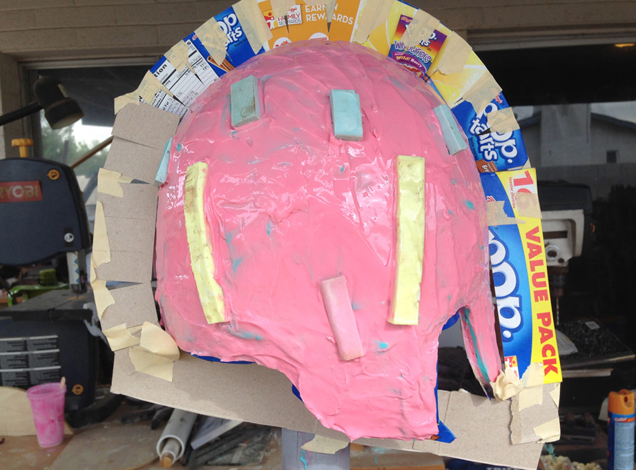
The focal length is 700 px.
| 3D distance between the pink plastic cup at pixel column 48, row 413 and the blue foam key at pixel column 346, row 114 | 32.9 inches |
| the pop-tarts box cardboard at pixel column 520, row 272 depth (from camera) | 27.7 inches |
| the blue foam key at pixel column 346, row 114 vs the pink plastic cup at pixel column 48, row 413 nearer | the blue foam key |
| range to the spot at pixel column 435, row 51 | 26.7 inches |
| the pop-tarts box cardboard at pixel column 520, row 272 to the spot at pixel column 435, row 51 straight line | 9.3 inches |
